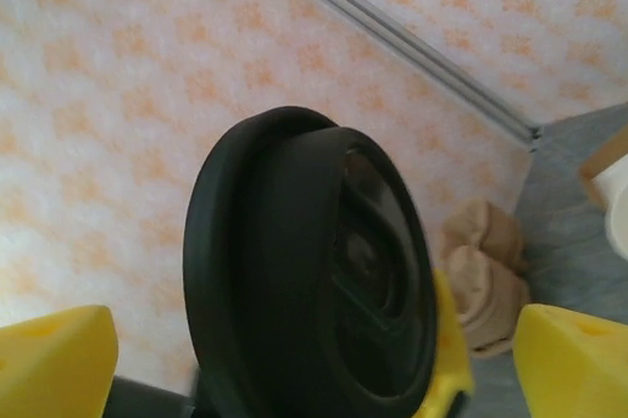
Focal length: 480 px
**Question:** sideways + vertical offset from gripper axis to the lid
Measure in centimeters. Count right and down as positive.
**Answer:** [-0.1, -0.9]

